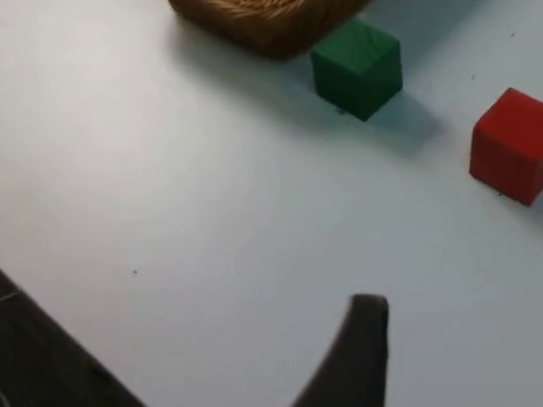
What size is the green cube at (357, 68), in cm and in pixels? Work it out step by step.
Actual size: about 6.6 cm
Endpoints: (337, 105), (378, 30)
Size in the image = sqrt((378 - 337)^2 + (105 - 30)^2) = 85 px
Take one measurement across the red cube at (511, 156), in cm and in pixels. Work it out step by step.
Actual size: about 6.7 cm
Endpoints: (496, 188), (539, 102)
Size in the image = sqrt((539 - 496)^2 + (188 - 102)^2) = 96 px
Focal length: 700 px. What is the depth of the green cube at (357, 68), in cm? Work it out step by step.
Depth = focal length * actual size / size in the image = 700 * 6.6 / 85 = 54.4 cm
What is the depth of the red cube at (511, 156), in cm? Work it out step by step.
Depth = focal length * actual size / size in the image = 700 * 6.7 / 96 = 48.9 cm
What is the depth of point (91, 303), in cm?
45.0
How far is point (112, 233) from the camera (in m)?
0.486
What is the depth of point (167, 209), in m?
0.498
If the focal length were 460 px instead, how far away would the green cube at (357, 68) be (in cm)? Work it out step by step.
Depth = focal length * actual size / size in the image = 460 * 6.6 / 85 = 35.7 cm
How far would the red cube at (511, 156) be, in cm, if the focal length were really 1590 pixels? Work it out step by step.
Depth = focal length * actual size / size in the image = 1590 * 6.7 / 96 = 111.0 cm
